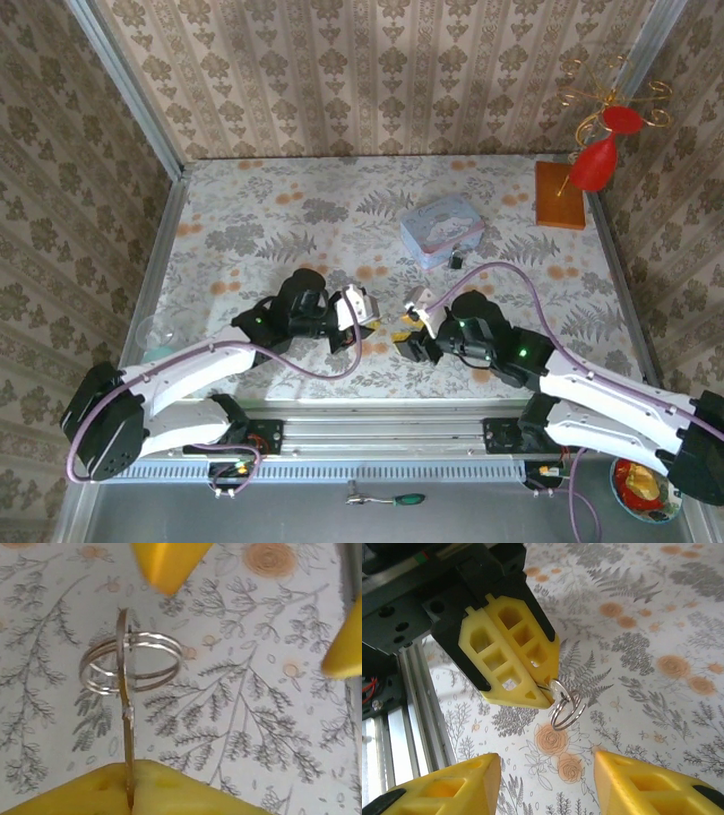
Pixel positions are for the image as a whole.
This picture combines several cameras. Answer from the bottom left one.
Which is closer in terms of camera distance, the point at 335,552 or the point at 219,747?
the point at 219,747

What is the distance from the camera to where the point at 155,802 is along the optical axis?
0.07m

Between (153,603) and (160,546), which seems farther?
(153,603)

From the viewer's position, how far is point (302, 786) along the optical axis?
0.25 m

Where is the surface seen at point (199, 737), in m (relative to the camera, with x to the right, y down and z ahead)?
(0.010, 0.033, 0.257)

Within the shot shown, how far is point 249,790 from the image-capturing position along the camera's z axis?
245mm

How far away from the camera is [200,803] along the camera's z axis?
76 millimetres

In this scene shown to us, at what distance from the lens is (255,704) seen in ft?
0.88

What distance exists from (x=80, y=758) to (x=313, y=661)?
15.9cm

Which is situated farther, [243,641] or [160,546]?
[243,641]

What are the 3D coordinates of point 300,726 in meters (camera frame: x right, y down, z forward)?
(0.069, 0.027, 0.264)

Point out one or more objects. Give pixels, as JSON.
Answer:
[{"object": "small silver key", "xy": [128, 732]}]

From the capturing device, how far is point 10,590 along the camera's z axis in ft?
0.99

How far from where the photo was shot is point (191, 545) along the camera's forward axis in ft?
0.34

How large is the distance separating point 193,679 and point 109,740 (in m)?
0.07

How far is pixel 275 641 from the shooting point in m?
0.29

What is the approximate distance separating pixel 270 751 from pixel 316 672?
62 mm

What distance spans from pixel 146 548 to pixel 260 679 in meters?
0.19
